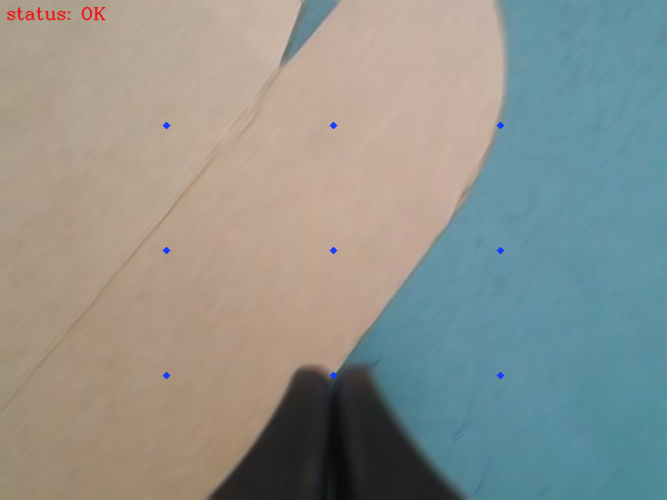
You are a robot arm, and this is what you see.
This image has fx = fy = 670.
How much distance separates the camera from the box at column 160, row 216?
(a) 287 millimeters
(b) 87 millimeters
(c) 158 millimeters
(a)
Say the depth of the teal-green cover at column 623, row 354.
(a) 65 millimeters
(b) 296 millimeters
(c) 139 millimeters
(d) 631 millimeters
(b)
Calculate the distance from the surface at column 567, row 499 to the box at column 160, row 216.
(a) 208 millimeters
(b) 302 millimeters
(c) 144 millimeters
(a)
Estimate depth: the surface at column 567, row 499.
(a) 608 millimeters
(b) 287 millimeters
(b)
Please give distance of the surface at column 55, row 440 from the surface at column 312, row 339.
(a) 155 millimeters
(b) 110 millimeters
(b)
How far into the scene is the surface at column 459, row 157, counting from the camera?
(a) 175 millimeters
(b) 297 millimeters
(b)
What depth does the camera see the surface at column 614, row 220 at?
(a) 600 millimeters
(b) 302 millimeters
(b)
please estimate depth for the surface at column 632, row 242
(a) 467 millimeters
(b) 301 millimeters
(b)
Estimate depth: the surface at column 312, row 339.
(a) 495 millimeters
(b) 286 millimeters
(b)
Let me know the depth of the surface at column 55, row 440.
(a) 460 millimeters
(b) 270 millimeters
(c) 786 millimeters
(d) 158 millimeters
(b)
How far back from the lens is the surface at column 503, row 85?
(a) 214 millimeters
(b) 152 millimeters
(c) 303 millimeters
(c)
